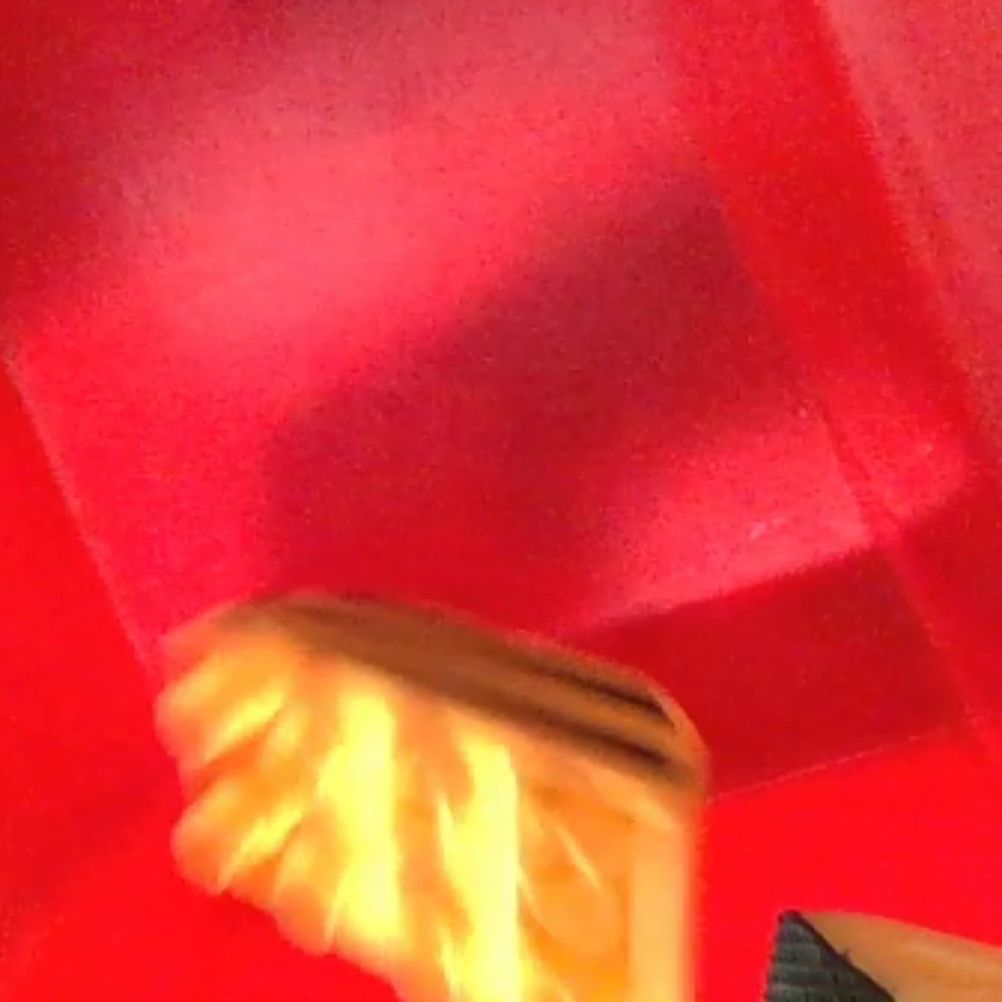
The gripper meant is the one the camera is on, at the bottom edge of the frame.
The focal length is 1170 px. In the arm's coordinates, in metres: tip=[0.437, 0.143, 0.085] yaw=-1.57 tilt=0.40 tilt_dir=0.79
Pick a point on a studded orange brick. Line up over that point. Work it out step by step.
Studded orange brick: at (413, 830)
Spot straight below the gripper: (415, 868)
Error right in the image: about 0.000 m
Error up in the image: about 0.003 m
Image right, in the arm's axes = (cos(yaw), sin(yaw)) = (cos(-1.57), sin(-1.57)) = (0.001, -1.000)
Image up, in the arm's axes = (-sin(yaw), cos(yaw)) = (1.000, 0.001)
Move = error right * image right + error up * image up = 0.000 * (0.001, -1.000) + 0.003 * (1.000, 0.001) = (0.003, 0.000) m
New position = tip + move = (0.437, 0.143) + (0.003, 0.000) = (0.440, 0.143) m
Distance to move = sqrt(0.003^2 + 0.000^2) = 0.003 m
Lined up before moving (within 0.02 m)? 0.003 < 0.02, so yes
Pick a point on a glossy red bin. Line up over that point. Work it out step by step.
Glossy red bin: at (368, 204)
Spot straight below the gripper: (415, 868)
Error right in the image: about -0.016 m
Error up in the image: about 0.067 m
Image right, in the arm's axes = (cos(yaw), sin(yaw)) = (cos(-1.57), sin(-1.57)) = (0.001, -1.000)
Image up, in the arm's axes = (-sin(yaw), cos(yaw)) = (1.000, 0.001)
Move = error right * image right + error up * image up = -0.016 * (0.001, -1.000) + 0.067 * (1.000, 0.001) = (0.067, 0.016) m
New position = tip + move = (0.437, 0.143) + (0.067, 0.016) = (0.504, 0.159) m
Distance to move = sqrt(0.067^2 + 0.016^2) = 0.069 m
Lined up before moving (within 0.02 m)? 0.069 >= 0.02, so no
